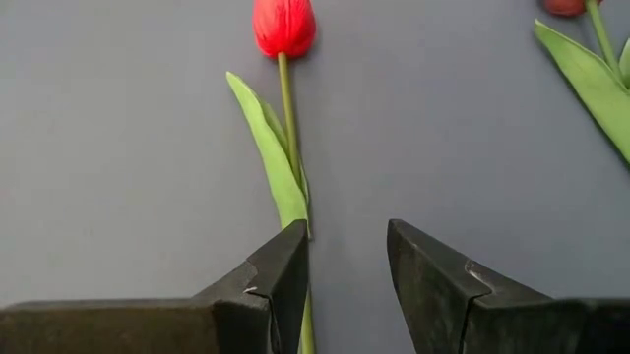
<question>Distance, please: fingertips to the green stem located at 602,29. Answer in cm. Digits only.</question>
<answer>18.7</answer>
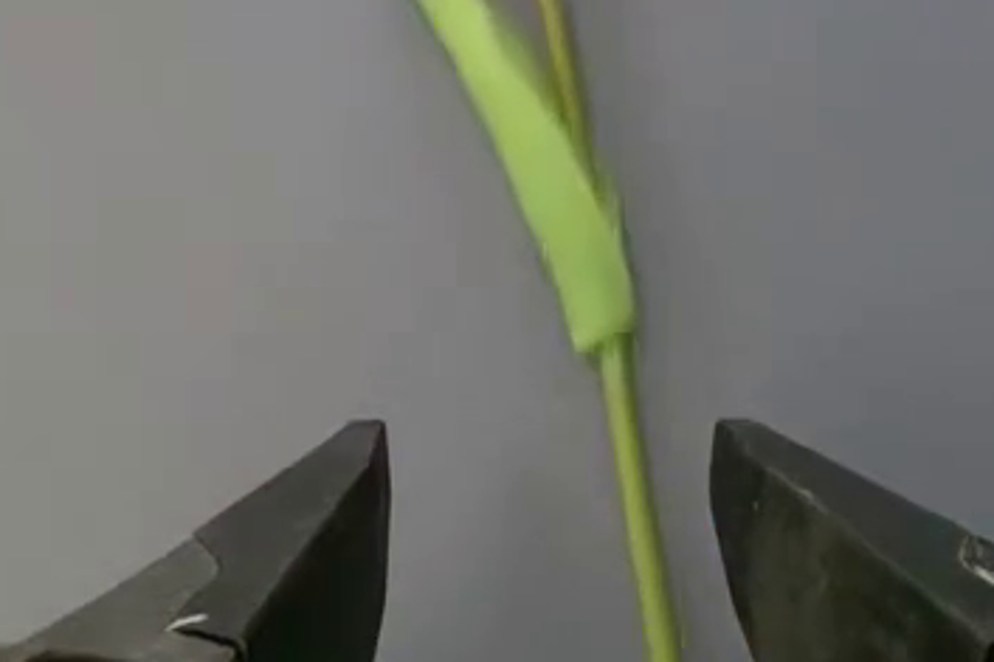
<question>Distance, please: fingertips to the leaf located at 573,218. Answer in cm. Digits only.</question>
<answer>6.9</answer>
